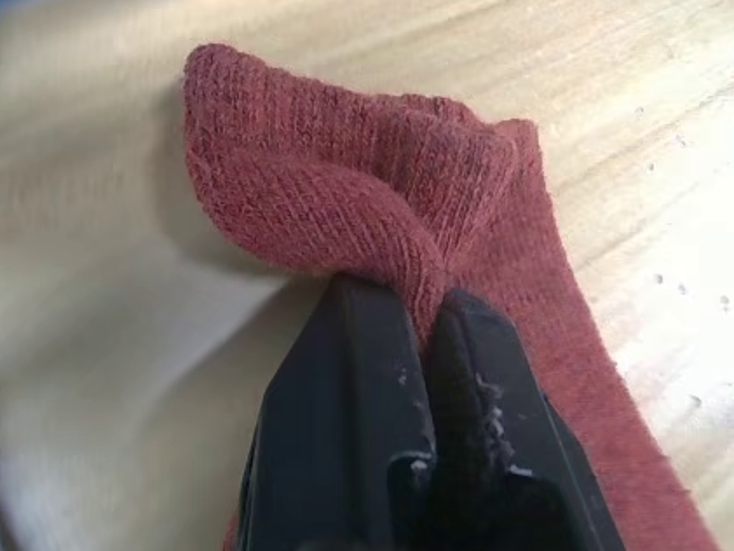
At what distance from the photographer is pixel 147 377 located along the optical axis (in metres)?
0.105

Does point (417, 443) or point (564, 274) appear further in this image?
point (564, 274)

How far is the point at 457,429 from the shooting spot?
0.068 metres

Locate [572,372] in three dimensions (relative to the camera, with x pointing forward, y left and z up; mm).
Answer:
(115, -34, -16)

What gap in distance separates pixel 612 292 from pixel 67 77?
0.113 meters

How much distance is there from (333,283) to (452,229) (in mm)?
29

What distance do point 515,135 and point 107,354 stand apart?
0.086 metres

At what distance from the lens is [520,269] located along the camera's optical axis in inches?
4.64

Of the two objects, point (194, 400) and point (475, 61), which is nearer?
point (194, 400)

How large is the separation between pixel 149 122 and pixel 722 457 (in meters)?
0.128

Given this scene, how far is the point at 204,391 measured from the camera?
0.106 meters

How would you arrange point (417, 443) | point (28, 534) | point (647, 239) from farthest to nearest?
point (647, 239) → point (28, 534) → point (417, 443)

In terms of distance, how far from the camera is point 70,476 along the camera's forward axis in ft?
0.321

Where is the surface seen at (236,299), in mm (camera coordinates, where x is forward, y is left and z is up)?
(110, 21, -4)

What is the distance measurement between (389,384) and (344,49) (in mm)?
94

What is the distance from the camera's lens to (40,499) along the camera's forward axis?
9.5 cm

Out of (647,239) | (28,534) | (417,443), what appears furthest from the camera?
(647,239)

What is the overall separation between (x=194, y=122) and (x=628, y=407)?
3.30 inches

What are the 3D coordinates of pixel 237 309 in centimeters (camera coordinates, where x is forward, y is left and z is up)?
(10.9, 2.1, -0.5)

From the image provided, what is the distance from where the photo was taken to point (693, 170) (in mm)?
163

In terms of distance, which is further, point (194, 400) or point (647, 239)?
point (647, 239)

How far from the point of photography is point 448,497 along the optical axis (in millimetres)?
66

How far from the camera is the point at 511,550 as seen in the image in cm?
6.4
